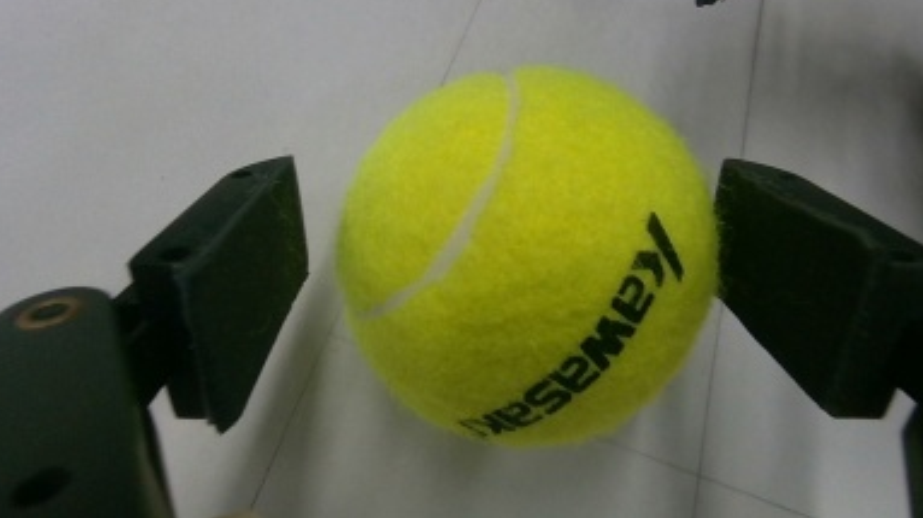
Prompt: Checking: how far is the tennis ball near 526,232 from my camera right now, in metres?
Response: 0.065 metres.

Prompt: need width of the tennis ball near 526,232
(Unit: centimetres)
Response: 5.2 centimetres.

